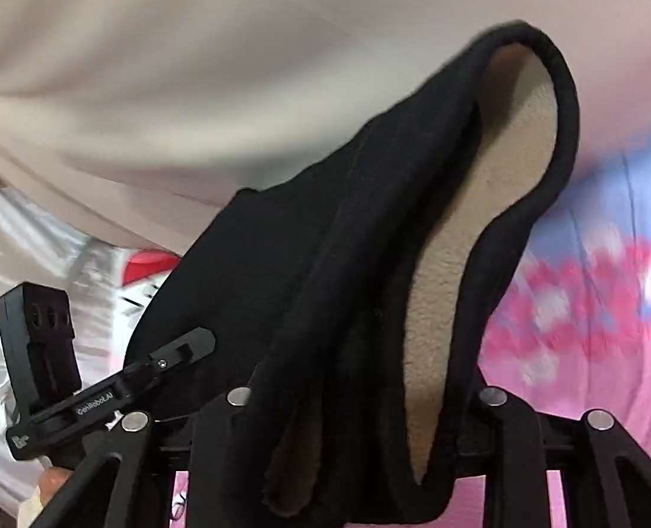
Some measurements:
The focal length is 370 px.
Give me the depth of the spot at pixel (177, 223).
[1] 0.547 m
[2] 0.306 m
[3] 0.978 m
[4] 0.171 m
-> [1] 0.547 m
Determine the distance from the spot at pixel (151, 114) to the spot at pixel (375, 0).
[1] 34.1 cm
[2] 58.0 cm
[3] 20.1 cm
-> [3] 20.1 cm
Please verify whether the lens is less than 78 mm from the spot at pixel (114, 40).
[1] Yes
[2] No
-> [2] No
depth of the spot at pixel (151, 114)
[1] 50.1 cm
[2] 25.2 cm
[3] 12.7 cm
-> [2] 25.2 cm
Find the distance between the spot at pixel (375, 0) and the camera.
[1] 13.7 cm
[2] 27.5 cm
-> [1] 13.7 cm
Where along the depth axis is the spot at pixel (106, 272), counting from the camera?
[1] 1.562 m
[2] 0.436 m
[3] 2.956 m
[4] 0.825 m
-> [4] 0.825 m
